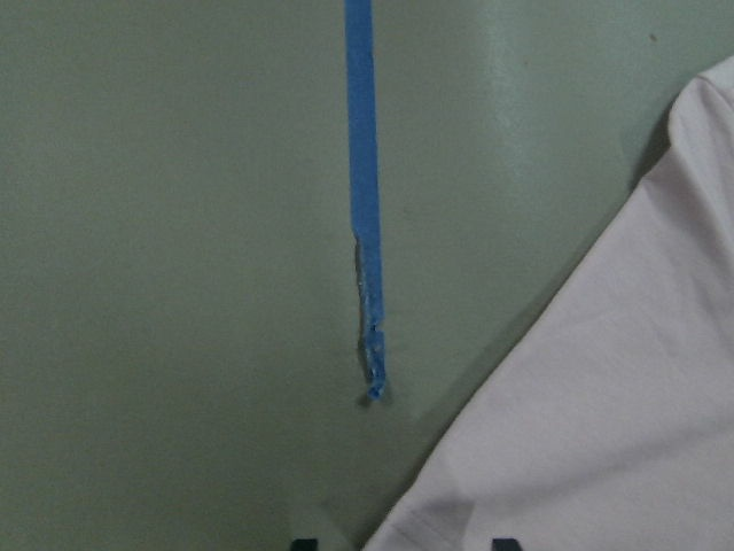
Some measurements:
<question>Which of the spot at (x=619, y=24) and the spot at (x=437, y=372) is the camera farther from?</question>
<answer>the spot at (x=619, y=24)</answer>
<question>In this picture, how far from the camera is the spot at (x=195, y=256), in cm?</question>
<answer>17.4 cm</answer>
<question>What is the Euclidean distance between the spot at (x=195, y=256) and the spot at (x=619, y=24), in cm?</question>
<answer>19.0 cm</answer>
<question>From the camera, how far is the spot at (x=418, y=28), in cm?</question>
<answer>20.2 cm</answer>
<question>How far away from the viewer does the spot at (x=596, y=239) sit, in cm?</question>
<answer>19.6 cm</answer>
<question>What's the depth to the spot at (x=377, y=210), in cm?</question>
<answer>18.5 cm</answer>
